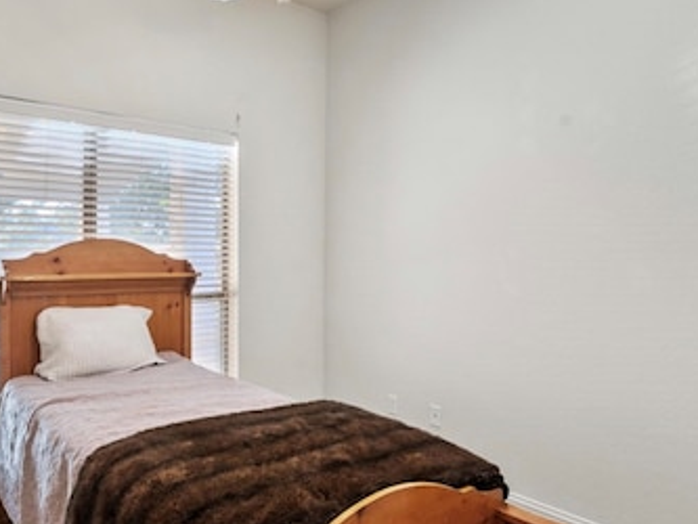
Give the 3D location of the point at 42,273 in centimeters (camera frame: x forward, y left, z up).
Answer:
(246, 144, -5)

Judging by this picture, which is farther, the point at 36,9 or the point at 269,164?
the point at 269,164

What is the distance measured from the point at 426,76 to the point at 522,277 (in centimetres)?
125

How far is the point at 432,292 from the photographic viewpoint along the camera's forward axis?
10.6 ft

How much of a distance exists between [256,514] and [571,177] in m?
2.10

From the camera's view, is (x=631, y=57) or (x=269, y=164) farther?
(x=269, y=164)

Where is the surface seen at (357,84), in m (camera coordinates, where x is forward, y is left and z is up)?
(3.63, -0.03, 1.12)

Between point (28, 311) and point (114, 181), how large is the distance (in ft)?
2.61

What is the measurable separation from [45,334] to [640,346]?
2534mm

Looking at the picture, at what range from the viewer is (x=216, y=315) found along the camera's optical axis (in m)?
3.28

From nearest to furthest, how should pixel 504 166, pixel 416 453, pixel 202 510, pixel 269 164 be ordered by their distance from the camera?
pixel 202 510 < pixel 416 453 < pixel 504 166 < pixel 269 164

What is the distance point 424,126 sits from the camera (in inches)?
128

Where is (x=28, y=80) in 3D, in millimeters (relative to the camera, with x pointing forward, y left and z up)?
(2472, 1511, 851)

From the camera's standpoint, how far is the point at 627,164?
2513mm

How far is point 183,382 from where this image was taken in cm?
228

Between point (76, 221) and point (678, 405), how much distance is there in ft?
9.02

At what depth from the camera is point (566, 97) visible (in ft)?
8.86

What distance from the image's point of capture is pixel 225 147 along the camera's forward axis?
10.8 feet

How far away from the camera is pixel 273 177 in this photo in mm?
3537

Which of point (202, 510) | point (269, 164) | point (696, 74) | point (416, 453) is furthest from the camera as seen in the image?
point (269, 164)

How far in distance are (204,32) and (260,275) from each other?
1.46 metres

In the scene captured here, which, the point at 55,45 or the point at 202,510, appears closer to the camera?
the point at 202,510

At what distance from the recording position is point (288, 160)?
3.62 metres
